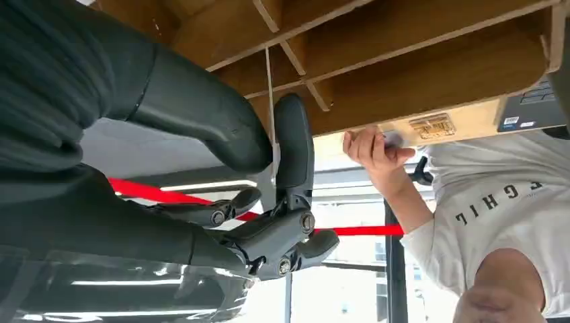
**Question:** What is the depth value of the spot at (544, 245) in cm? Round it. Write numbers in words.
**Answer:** sixty-two centimetres

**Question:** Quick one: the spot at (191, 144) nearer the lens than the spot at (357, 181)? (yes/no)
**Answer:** yes

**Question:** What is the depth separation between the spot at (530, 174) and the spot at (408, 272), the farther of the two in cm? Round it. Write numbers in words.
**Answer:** two hundred seventy centimetres

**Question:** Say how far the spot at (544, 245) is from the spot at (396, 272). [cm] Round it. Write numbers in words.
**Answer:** two hundred ninety-five centimetres

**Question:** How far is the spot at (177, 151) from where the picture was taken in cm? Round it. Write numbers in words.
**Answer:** three hundred twenty-six centimetres

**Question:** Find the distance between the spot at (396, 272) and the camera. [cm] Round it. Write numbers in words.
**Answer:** three hundred twenty-eight centimetres

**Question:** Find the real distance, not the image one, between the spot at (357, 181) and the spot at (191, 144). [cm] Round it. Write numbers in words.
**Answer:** two hundred one centimetres

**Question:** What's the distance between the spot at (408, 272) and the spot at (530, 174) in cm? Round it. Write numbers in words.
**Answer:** three hundred ten centimetres

